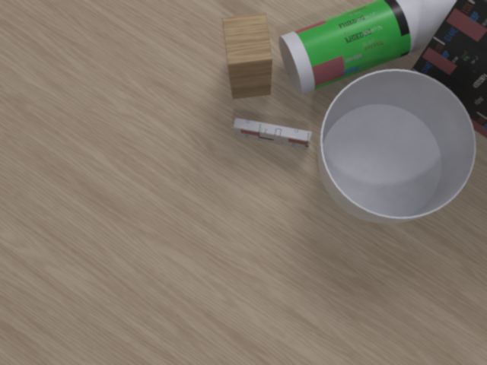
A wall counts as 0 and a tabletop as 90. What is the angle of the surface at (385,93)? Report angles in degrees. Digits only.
6
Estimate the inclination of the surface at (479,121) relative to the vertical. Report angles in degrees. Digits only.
0
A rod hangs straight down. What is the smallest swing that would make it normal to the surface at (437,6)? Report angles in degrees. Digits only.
28
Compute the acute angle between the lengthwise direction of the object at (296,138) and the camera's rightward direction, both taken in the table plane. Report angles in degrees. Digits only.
11
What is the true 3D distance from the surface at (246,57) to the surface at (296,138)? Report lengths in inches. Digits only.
4
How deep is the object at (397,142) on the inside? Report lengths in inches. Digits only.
3
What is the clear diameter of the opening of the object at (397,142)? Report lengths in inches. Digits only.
6
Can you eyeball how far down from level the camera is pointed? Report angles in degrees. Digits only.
79
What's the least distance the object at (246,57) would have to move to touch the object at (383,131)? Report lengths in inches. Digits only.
3
